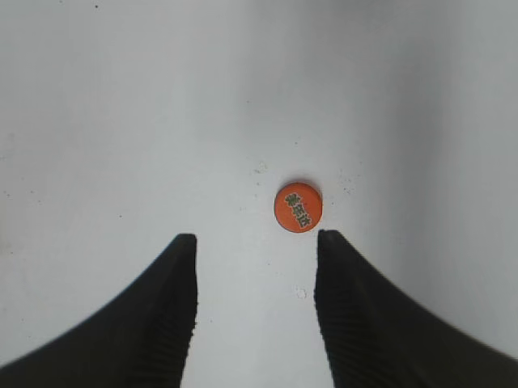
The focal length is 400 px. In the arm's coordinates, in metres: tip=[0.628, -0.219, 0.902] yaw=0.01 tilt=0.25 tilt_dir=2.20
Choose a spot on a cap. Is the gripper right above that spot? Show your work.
Cap: pixel (299, 207)
Spot straight below the gripper: (284, 179)
Offset right in the picture ≈ 0.009 m
Offset up in the picture ≈ -0.016 m
Picture right, in the arm's axes = (cos(yaw), sin(yaw)) = (cos(0.01), sin(0.01)) = (1.000, 0.010)
Picture up, in the arm's axes = (-sin(yaw), cos(yaw)) = (-0.010, 1.000)
Move = offset right × picture right + offset up × picture up = 0.009 × (1.000, 0.010) + (-0.016) × (-0.010, 1.000) = (0.009, -0.016) m
Target = tip + move = (0.628, -0.219) + (0.009, -0.016) = (0.637, -0.235) m
Length of the move = √(0.009² + (-0.016)²) = 0.018 m
Lined up (within 0.02 m)? 0.018 < 0.02, so yes
